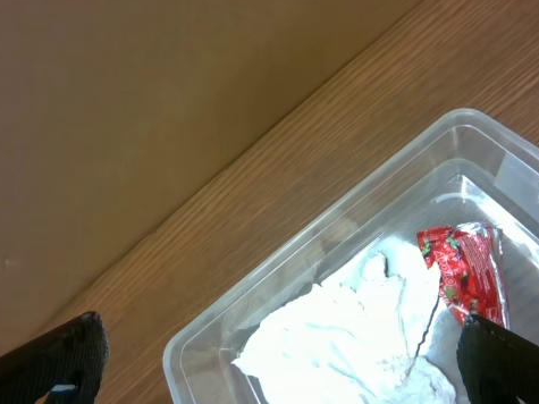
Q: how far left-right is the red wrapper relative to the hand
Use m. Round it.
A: right by 0.15 m
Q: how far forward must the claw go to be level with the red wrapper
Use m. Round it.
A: 0.19 m
